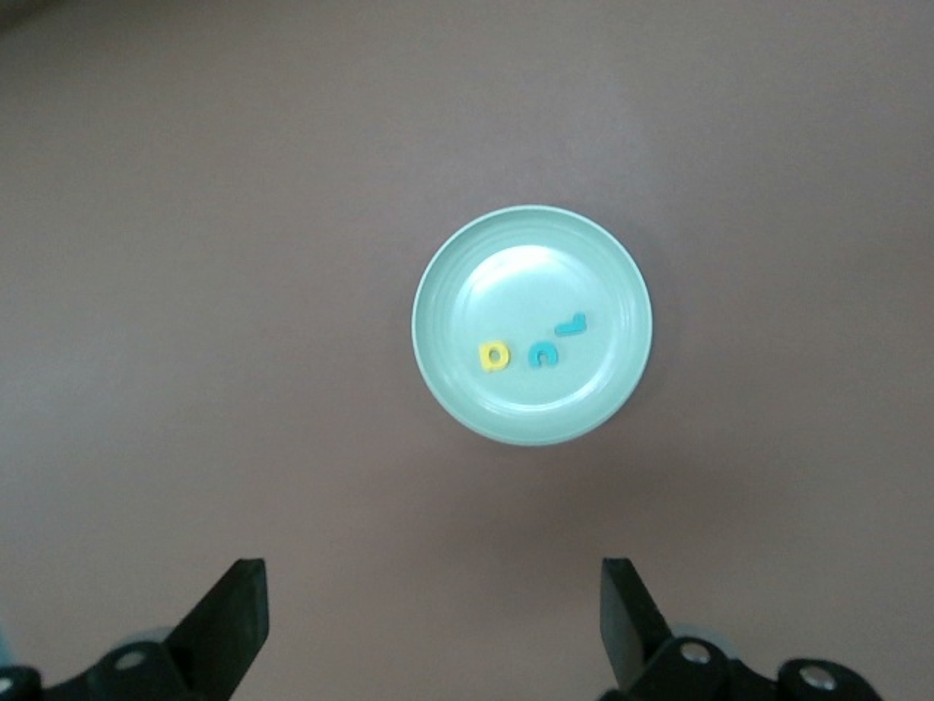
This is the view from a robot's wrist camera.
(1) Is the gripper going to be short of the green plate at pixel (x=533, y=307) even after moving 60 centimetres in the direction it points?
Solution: No.
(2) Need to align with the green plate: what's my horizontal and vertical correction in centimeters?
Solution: 6.3 centimetres to the right, 7.6 centimetres up.
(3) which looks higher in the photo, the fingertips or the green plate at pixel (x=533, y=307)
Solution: The green plate at pixel (x=533, y=307).
